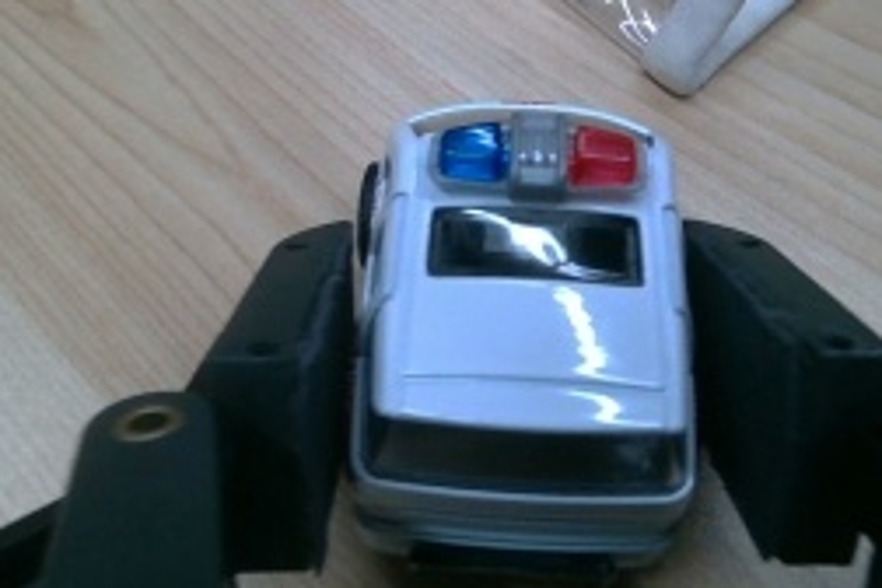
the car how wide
3.2 cm
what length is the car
5.1 cm
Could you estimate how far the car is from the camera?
7.0 cm
